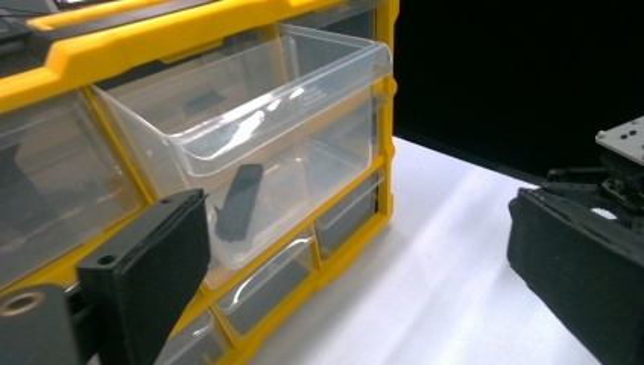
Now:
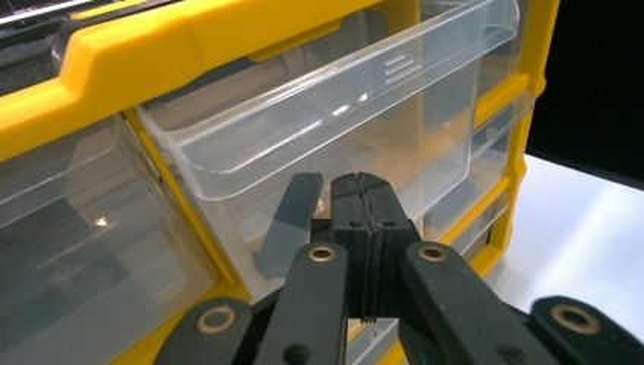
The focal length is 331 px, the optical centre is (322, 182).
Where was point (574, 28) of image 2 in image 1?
[476, 45]
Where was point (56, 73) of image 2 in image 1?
[42, 64]
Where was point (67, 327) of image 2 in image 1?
[40, 223]
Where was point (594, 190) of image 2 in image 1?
[463, 172]
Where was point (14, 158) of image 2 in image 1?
[22, 108]
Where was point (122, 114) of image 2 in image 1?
[81, 88]
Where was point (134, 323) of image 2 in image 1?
[84, 228]
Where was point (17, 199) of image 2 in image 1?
[22, 131]
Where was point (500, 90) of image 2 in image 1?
hidden
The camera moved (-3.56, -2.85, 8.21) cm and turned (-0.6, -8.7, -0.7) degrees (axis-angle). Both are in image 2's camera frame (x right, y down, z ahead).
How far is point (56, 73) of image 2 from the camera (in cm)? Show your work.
In image 1: (42, 64)
Lens distortion: small
Without the rotation = (42, 64) rotated by (0.6, 8.7, 0.7) degrees = (119, 70)
Disparity in x = 119 - 56 = 63 px
Pixels from centre = 119 - 322 = -203 px
Depth = (focal length * move right - pixels from centre * move ahead) / disparity = (331 * (-3.56) - (-203) * 8.21) / 63 = (-1178.36 - (-1666.63)) / 63 = 488.27 / 63 = 7.8 cm
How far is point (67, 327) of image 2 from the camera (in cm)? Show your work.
In image 1: (40, 223)
Lens distortion: small
Without the rotation = (40, 223) rotated by (0.6, 8.7, 0.7) degrees = (117, 213)
Disparity in y = 213 - 327 = -114 px
Pixels from centre = 213 - 182 = 31 px
Depth = (focal length * move down - pixels from centre * move ahead) / disparity = (331 * (-2.85) - 31 * 8.21) / (-114) = (-943.35 - 254.51) / (-114) = -1197.86 / (-114) = 10.5 cm
